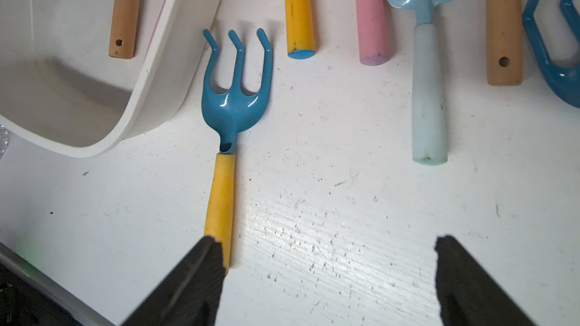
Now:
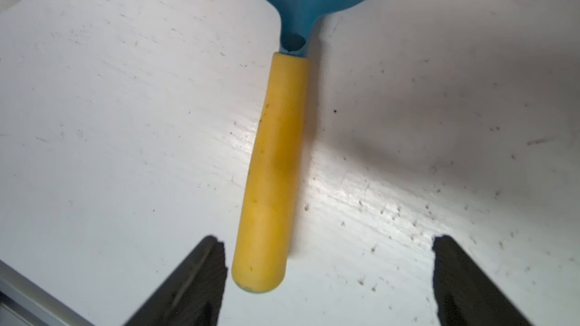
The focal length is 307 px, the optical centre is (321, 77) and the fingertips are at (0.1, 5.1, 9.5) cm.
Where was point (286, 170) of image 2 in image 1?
[225, 211]
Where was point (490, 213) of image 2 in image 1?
[324, 225]
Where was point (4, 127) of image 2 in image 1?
[86, 209]
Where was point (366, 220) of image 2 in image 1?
[268, 238]
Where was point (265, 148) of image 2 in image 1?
[213, 201]
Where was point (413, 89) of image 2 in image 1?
[283, 164]
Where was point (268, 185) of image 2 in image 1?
[215, 220]
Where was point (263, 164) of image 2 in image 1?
[212, 208]
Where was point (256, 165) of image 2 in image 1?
[209, 209]
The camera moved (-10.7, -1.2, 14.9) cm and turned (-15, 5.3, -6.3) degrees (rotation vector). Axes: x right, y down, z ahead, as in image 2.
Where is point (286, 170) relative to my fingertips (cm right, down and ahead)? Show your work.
Match in image 1: (225, 211)
Lens distortion: small
Corrected for the turn = (225, 211) rotated by (15, -5.3, 6.3) degrees = (191, 114)
Disparity in x = 191 - 286 = -95 px
Pixels from centre = 191 - 321 = -130 px
Depth = (focal length * move right - pixels from centre * move ahead) / disparity = (307 * (-10.7) - (-130) * 14.9) / (-95) = (-3284.9 - (-1937)) / (-95) = -1347.9 / (-95) = 14.2 cm
Right of the camera ≈ -1.6 cm
Down from the camera ≈ 4.0 cm
Offset = (right, down, depth) - fingertips = (-1.6, 4.0, 14.2) - (0.1, 5.1, 9.5) = (-1.7, -1.1, 4.7) cm
Between the fingers? no
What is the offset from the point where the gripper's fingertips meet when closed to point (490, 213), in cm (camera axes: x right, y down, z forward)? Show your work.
Match in image 1: (324, 225)
Lens distortion: small
Corrected for the turn = (324, 225) rotated by (15, -5.3, 6.3) degrees = (286, 134)
Disparity in x = 286 - 490 = -204 px
Pixels from centre = 286 - 321 = -35 px
Depth = (focal length * move right - pixels from centre * move ahead) / disparity = (307 * (-10.7) - (-35) * 14.9) / (-204) = (-3284.9 - (-521.5)) / (-204) = -2763.4 / (-204) = 13.5 cm
Right of the camera ≈ 7.4 cm
Down from the camera ≈ 5.6 cm
Offset = (right, down, depth) - fingertips = (7.4, 5.6, 13.5) - (0.1, 5.1, 9.5) = (7.3, 0.5, 4.0) cm
Between the fingers? no
